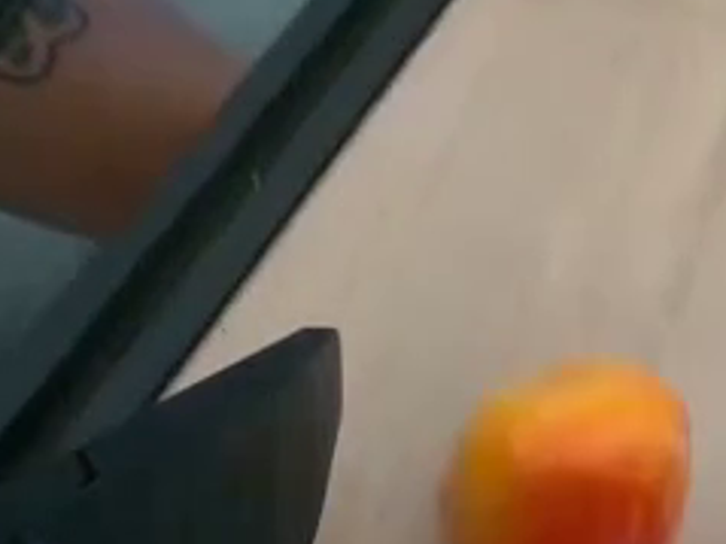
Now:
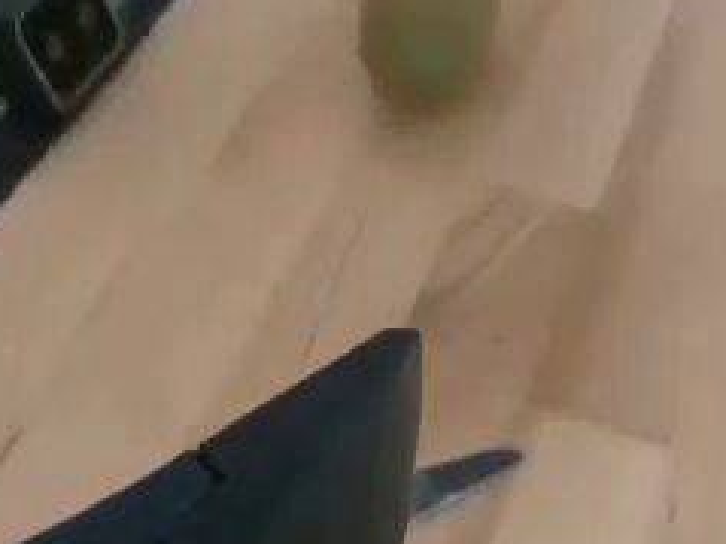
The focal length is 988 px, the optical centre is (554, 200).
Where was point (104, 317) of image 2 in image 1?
out of view
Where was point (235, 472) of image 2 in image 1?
on the gripper
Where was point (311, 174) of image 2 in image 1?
out of view
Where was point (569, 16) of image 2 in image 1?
out of view
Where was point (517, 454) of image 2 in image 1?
out of view
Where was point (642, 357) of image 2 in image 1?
out of view
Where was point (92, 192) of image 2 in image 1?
out of view
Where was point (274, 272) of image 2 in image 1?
out of view
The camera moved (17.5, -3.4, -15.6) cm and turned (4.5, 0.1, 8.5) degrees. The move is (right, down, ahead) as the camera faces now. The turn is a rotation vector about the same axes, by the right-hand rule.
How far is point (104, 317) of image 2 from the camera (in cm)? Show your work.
Match in image 1: out of view, so can't triangulate
Estimated depth ≈ 31.6 cm
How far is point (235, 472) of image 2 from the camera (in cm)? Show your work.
Match in image 1: it moves with the camera, so can't triangulate
Estimated depth ≈ 7.1 cm
